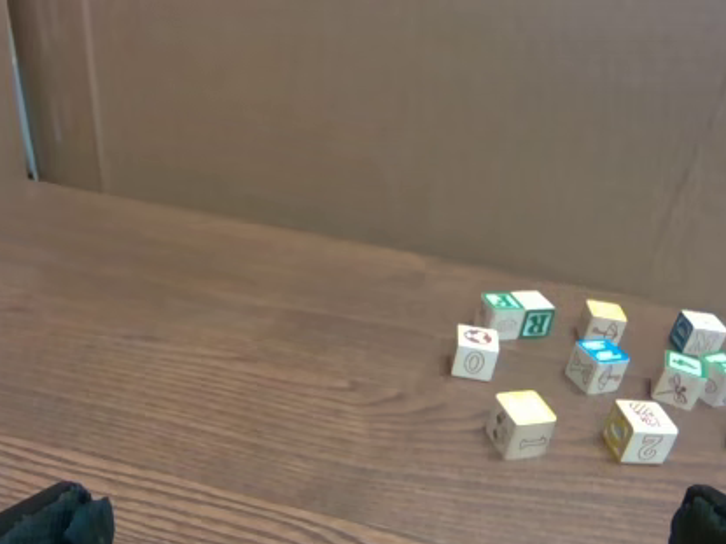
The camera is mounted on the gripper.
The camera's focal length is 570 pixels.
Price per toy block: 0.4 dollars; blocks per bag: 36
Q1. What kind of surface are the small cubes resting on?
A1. A brown wood-grain surface

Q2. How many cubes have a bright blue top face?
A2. One

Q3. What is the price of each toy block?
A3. 0.4 dollars

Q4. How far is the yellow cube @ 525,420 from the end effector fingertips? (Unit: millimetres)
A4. roughly 271 mm

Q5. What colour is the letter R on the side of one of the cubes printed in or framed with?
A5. The letter R is framed in green.

